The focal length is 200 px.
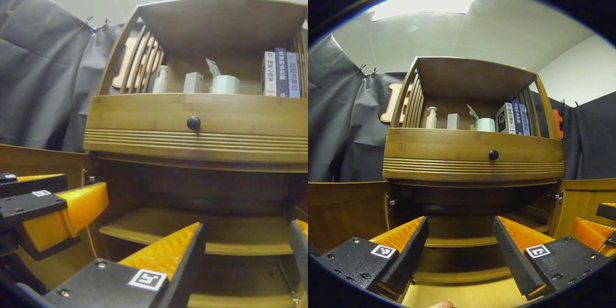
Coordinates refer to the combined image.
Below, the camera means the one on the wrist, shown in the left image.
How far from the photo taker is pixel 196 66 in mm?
760

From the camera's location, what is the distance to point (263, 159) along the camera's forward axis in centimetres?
29.9

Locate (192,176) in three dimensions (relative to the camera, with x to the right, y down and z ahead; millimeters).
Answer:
(143, 97, 731)

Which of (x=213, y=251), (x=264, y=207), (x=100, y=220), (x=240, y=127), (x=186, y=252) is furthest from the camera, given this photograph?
(x=264, y=207)

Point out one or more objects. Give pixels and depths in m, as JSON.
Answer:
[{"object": "inner shelf", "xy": [211, 227], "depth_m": 0.548}]

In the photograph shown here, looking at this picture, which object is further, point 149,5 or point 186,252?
point 149,5

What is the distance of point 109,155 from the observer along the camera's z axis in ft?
1.378

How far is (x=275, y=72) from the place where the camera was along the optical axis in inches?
21.34

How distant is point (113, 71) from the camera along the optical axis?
0.498 m

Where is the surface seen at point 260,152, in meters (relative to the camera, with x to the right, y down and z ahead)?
(0.181, -0.001, 0.302)

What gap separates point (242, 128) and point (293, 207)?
0.429 metres

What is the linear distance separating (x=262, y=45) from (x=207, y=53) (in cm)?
24.5

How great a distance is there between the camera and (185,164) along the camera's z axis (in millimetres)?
363

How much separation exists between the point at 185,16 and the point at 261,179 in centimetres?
74.0

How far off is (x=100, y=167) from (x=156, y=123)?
0.206m

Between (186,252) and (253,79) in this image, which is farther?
(253,79)

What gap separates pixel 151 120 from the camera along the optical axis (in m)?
0.370

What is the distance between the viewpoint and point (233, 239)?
1.488 ft
